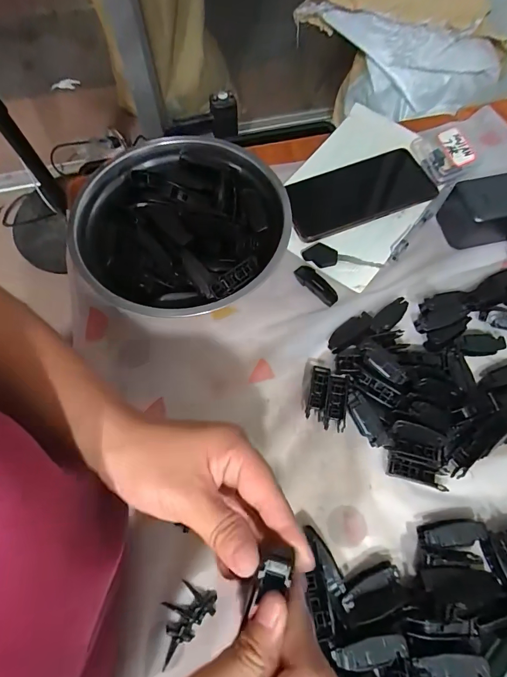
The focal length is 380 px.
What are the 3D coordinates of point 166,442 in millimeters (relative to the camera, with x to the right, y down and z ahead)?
(-47, 56, 204)

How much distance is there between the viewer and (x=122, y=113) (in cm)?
132.8

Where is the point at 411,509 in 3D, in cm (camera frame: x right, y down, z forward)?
(13.1, 14.2, 31.2)

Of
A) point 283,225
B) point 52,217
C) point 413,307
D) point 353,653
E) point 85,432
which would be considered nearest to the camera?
point 85,432

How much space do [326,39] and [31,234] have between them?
97.8 centimetres

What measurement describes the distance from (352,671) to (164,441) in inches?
7.95

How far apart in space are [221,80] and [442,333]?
3.458 feet

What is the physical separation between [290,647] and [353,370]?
22.0 centimetres

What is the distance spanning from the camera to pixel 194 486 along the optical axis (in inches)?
7.74

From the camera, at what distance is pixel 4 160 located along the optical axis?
1458 mm

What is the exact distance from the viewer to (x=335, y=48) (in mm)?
992

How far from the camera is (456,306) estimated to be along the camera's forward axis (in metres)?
0.361

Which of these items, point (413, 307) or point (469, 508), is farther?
point (413, 307)

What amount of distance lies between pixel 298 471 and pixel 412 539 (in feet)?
0.338

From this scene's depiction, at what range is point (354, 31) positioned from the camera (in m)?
0.839

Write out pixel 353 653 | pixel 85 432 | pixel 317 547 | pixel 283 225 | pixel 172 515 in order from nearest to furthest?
pixel 172 515
pixel 85 432
pixel 353 653
pixel 317 547
pixel 283 225

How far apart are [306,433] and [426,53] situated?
2.992 feet

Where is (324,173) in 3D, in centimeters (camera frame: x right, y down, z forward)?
(8.2, -19.0, 43.4)

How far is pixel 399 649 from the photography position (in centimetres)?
25.2

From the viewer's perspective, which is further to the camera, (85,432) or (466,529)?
(466,529)

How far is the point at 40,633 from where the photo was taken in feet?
0.521

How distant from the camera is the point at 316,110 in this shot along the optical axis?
115.5 centimetres

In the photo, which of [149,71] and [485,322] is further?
[149,71]
